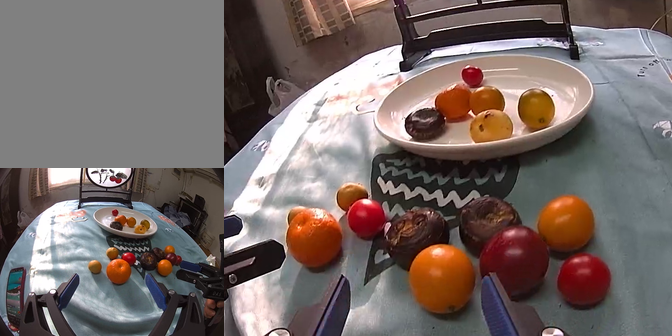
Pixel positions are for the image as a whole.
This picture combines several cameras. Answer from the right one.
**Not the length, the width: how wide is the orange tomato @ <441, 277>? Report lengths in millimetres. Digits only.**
37

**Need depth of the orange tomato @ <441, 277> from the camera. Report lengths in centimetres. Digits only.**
14.8

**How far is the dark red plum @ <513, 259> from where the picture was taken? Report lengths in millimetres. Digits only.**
142

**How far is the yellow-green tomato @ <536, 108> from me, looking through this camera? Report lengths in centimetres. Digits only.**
24.4

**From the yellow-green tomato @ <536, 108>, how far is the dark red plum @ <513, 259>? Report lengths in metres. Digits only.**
0.170

